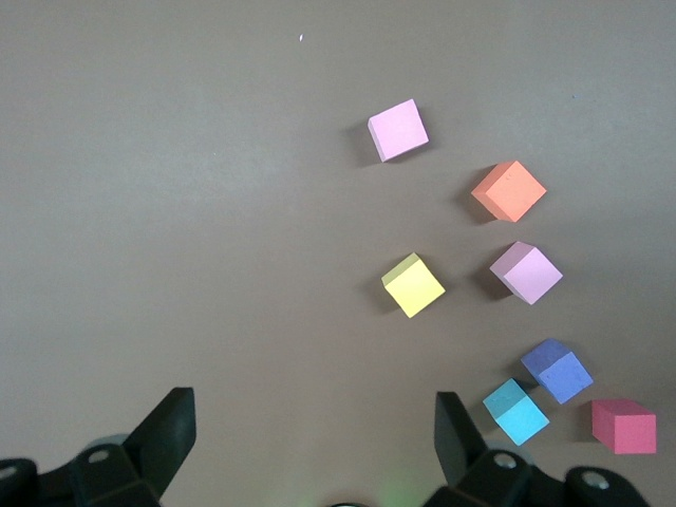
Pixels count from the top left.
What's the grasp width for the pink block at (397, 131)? 6.8 cm wide.
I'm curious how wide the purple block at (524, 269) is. Close to 8.3 cm.
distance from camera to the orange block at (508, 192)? I'd say 55.0 cm.
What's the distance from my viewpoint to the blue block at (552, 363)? The blue block at (552, 363) sits about 59.4 cm away.
